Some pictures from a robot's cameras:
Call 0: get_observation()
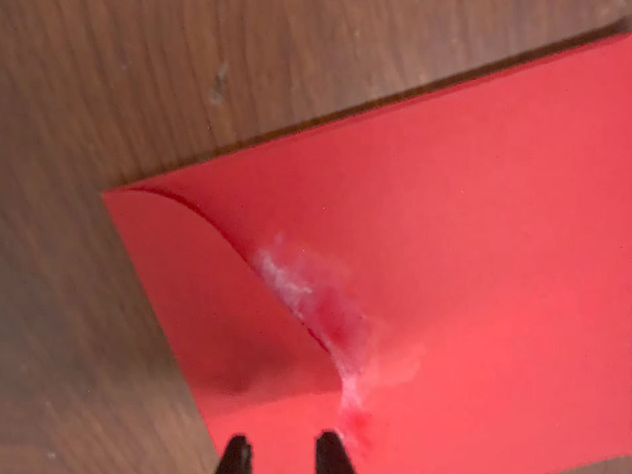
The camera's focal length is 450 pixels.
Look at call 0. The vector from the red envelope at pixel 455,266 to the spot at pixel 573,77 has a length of 4 centimetres.
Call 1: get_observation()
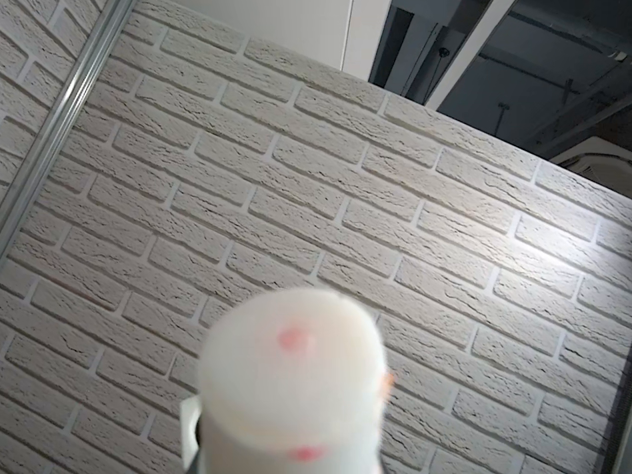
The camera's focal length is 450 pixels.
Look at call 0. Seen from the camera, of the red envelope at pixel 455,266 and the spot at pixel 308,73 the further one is the red envelope at pixel 455,266.
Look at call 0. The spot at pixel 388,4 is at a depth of 8 centimetres.
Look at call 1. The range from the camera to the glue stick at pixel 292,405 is 6 centimetres.
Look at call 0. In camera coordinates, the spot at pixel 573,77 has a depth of 9 centimetres.
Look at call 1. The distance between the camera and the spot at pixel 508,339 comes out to 71 centimetres.
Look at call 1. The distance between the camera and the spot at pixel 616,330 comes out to 72 centimetres.
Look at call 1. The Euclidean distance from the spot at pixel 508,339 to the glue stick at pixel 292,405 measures 72 centimetres.
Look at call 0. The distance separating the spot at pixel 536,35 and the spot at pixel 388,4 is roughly 3 centimetres.
